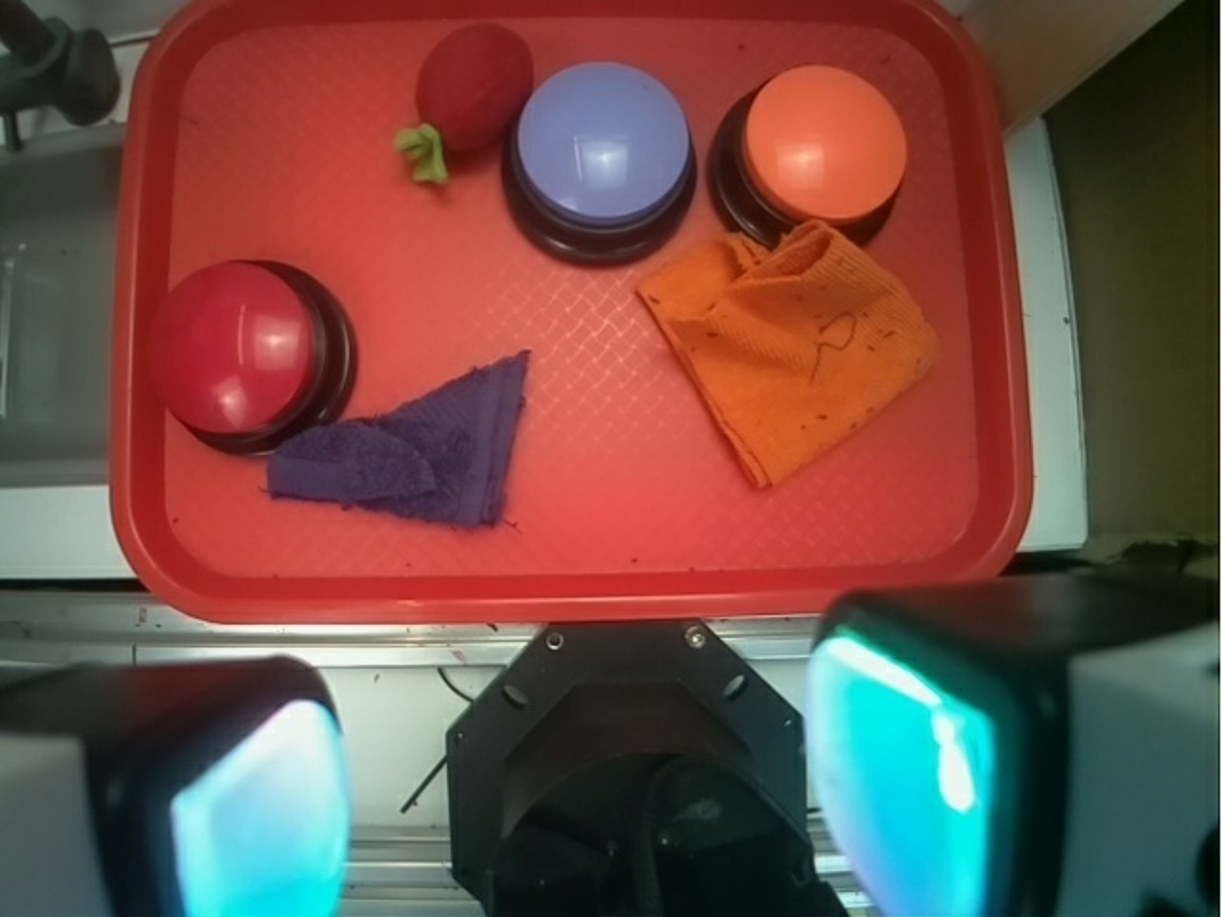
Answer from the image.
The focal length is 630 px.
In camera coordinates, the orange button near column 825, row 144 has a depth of two hundred fifty-three millimetres.
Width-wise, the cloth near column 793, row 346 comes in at ninety-three millimetres.
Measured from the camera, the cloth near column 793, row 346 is two hundred sixty-three millimetres away.
